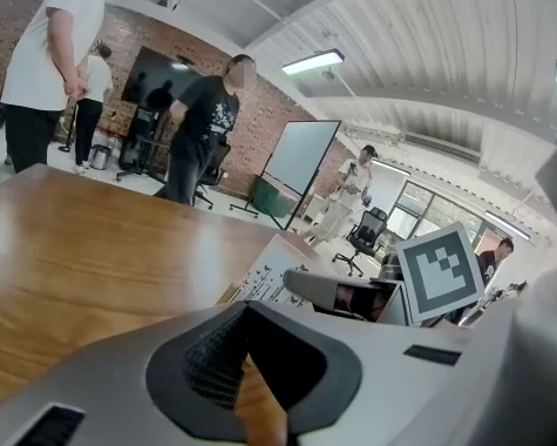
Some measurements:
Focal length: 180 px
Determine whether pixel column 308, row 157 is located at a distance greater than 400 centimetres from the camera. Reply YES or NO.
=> NO
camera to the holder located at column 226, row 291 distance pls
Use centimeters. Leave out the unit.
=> 24.8
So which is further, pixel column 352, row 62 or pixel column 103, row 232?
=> pixel column 352, row 62
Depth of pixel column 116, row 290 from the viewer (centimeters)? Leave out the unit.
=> 17.6
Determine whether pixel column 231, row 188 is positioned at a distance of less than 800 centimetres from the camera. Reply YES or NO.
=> YES
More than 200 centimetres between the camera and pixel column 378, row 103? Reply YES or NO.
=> YES
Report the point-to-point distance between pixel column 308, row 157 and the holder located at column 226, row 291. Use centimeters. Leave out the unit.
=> 194.4
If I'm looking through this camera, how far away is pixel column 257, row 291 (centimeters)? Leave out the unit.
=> 23.7
